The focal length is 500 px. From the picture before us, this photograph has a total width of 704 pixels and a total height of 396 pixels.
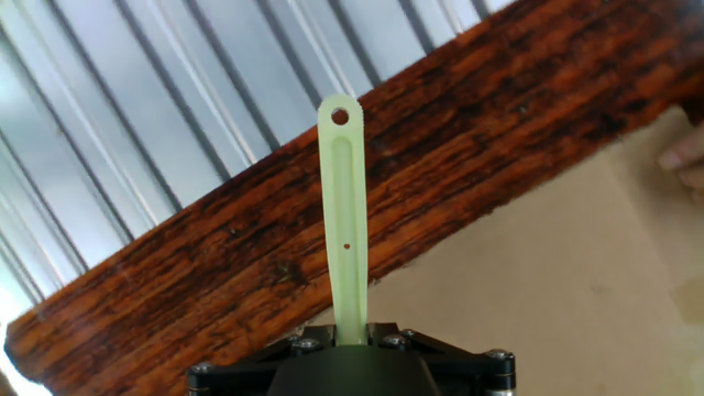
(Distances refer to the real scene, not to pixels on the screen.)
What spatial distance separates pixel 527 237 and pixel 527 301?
0.045m

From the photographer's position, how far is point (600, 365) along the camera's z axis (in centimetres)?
34.3

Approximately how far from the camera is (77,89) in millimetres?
331

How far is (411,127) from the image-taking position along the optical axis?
33.0 centimetres

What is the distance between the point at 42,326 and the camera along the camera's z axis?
349 millimetres

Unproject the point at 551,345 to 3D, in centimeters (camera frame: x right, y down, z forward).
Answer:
(13.4, 9.7, 34.3)

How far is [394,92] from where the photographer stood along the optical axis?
1.074 ft

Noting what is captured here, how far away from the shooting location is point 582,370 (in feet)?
1.128

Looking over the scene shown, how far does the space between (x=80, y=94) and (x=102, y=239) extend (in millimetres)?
98

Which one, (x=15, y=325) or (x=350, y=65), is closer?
(x=350, y=65)

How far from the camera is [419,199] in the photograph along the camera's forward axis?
0.335 meters

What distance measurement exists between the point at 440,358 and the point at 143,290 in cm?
27.2

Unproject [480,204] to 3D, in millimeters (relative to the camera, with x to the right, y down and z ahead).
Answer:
(83, -1, 335)

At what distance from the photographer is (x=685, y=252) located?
0.333 meters

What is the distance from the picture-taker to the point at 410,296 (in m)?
0.343

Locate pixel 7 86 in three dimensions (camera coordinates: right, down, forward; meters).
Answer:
(-0.233, -0.079, 0.331)

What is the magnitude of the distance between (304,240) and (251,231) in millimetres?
37

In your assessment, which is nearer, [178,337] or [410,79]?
[410,79]

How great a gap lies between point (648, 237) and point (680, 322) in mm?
64

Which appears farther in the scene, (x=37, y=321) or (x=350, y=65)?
(x=37, y=321)

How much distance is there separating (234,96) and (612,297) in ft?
0.941
